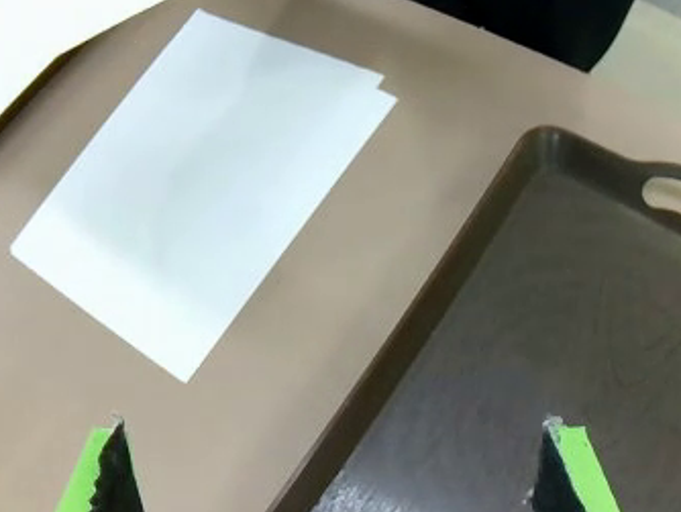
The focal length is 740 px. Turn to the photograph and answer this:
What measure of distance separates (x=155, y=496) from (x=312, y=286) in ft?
0.64

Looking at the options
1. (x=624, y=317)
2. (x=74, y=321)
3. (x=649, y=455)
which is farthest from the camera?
(x=74, y=321)

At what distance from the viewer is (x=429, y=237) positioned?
0.56 m

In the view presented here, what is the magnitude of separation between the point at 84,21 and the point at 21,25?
48 mm

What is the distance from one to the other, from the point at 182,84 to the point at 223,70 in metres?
0.04

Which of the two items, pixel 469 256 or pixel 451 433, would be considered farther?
pixel 469 256

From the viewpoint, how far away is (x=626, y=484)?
1.479ft

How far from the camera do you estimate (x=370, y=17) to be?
0.66m

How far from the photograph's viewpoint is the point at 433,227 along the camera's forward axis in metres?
0.56

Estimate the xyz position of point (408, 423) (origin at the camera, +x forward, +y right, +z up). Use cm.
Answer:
(49.1, 4.6, -11.4)

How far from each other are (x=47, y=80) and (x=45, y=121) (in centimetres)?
5.0

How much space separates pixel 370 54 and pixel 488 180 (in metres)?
0.17

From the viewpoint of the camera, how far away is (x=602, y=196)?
544 millimetres

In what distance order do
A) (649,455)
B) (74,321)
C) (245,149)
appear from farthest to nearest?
(245,149) > (74,321) > (649,455)

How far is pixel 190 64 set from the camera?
664 millimetres

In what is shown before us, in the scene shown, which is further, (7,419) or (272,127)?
(272,127)

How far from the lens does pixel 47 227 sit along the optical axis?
0.60 m

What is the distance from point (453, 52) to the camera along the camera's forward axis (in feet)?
2.08

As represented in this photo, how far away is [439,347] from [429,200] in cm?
12.2

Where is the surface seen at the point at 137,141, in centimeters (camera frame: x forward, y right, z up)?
(63.1, -18.0, 10.1)

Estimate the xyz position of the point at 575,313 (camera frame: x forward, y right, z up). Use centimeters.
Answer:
(50.9, 16.9, -4.2)

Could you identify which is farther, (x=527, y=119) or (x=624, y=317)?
(x=527, y=119)

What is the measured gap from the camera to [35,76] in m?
0.67
